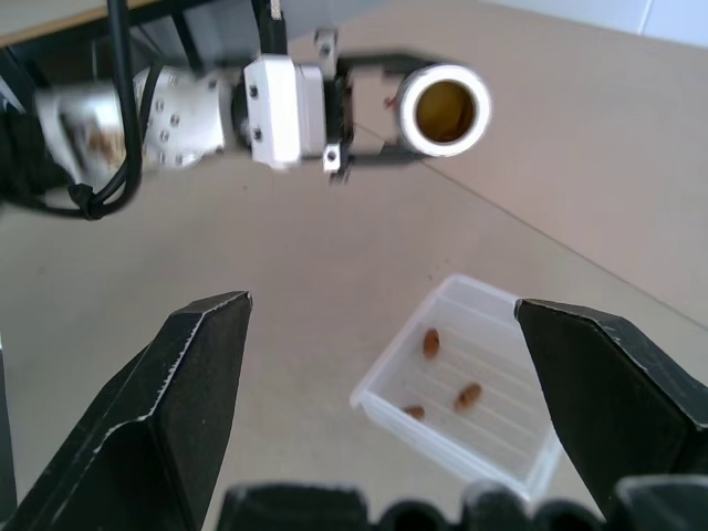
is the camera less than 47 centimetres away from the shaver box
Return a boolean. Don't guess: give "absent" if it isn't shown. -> absent
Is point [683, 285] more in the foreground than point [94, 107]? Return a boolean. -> False
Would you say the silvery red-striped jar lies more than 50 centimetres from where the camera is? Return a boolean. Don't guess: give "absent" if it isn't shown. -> absent
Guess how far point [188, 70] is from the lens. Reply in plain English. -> Point [188, 70] sits 24.3 centimetres from the camera.
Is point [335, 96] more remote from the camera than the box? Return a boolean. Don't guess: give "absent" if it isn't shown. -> False
